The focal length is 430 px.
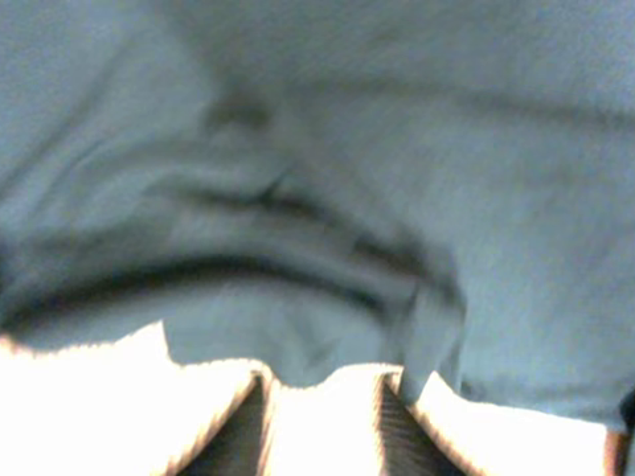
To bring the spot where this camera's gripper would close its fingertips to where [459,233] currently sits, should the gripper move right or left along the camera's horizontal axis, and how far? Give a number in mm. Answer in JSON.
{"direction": "right", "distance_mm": 63}

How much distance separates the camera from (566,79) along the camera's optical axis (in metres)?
0.167

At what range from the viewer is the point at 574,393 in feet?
0.790

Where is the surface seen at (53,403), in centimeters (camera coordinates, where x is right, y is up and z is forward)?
(-13.3, -8.4, 21.5)

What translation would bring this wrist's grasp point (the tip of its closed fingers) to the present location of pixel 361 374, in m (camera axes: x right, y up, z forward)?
(0.023, -0.037, 0.128)

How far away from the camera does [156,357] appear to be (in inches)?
8.13

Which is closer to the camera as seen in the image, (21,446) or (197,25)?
(197,25)

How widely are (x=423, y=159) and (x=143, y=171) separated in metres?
0.112

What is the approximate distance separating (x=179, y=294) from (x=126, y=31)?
0.346 feet

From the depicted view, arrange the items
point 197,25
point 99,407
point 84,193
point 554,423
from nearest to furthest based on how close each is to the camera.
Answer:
point 197,25
point 84,193
point 99,407
point 554,423

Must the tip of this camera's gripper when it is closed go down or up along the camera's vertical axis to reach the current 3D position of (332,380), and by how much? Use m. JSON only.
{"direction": "down", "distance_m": 0.039}

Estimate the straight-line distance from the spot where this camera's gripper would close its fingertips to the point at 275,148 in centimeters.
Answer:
10.4

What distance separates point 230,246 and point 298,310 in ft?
0.144

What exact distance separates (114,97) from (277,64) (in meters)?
0.060

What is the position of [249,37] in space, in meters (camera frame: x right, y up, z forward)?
(-0.024, 0.071, 0.152)

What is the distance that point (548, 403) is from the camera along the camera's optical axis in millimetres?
244

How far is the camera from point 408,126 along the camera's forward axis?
0.170 m

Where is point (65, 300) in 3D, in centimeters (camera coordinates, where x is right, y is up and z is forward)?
(-11.1, -2.8, 18.9)

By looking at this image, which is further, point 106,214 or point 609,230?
point 609,230

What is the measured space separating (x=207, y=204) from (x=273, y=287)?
0.047m

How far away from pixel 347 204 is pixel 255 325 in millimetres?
72

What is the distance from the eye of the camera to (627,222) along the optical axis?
196mm

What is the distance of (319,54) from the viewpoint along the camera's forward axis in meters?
0.157

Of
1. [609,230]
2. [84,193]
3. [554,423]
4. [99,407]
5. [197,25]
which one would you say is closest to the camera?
[197,25]

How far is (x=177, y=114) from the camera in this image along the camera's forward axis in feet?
0.526

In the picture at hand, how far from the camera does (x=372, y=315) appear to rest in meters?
0.206

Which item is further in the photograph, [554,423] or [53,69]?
[554,423]
